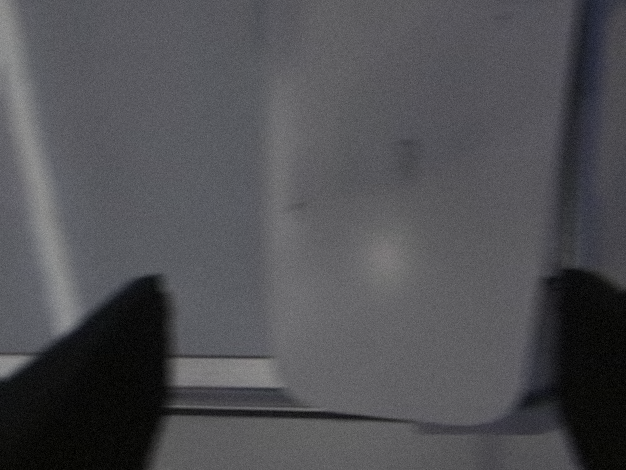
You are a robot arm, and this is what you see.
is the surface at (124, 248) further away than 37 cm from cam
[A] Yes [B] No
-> B
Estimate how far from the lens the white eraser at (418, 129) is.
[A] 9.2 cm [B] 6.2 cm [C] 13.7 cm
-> C
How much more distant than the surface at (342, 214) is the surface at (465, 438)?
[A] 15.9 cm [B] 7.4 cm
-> B
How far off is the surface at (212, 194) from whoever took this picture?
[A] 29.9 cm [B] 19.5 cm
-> B
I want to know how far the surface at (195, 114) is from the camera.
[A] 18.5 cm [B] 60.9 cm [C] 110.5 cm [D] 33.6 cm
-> A
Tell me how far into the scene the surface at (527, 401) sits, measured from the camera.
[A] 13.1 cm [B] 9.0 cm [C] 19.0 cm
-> C
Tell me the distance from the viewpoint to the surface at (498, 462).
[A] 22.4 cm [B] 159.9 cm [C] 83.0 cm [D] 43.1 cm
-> A
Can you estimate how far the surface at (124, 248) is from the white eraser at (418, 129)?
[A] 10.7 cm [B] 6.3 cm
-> A
